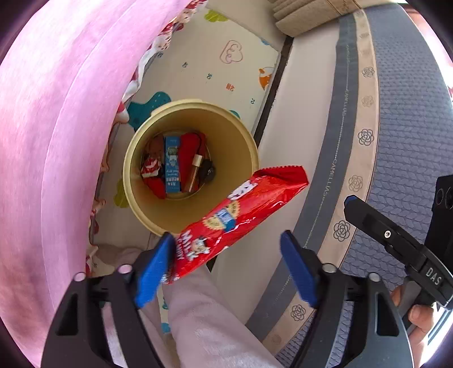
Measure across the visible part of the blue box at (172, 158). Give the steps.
True size ~ 17.8 cm
Opposite edges: (172, 135), (172, 193)
Apparent size = 193 - 135 = 58 px
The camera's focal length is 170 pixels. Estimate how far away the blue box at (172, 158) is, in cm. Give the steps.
Depth = focal length * true size / apparent size = 170 * 17.8 / 58 = 52.2 cm
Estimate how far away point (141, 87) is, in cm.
44.7
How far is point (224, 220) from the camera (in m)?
0.106
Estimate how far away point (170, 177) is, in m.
0.510
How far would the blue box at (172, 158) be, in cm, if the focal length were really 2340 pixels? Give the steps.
Depth = focal length * true size / apparent size = 2340 * 17.8 / 58 = 718.1 cm
